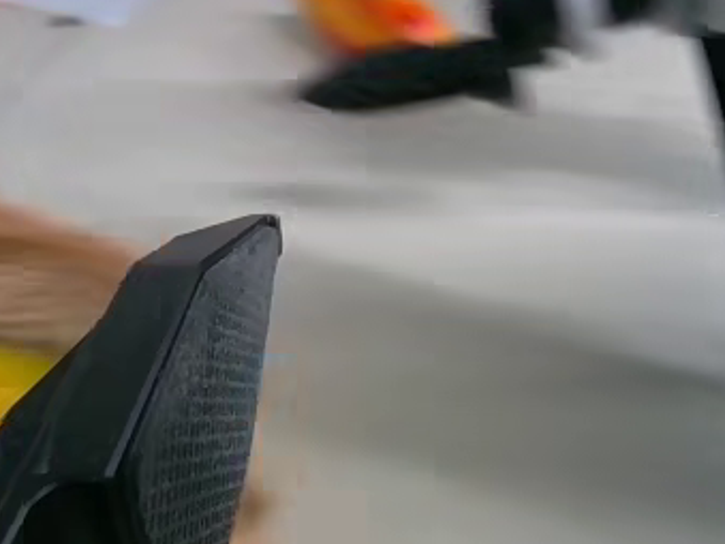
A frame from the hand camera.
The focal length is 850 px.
Between point [497, 198] and the red-yellow mango at [366, 7], how much farther out is the latter? Answer in a sentence.
That's about 6.3 centimetres.
Q: distance between point [719, 13] and the red-yellow mango at [366, 7]? Tell me briefly.
Somewhere around 22.4 centimetres.
Find the real distance, not the image one, between point [704, 174] and point [497, 198]. Tell me briefly.
About 12.1 centimetres apart.
Distance of point [704, 174] from the lens? Tell me briefly.
43.7 centimetres.
Guess how far point [167, 465] is from the lens. Tell me briefly.
Maybe 6.9 centimetres.
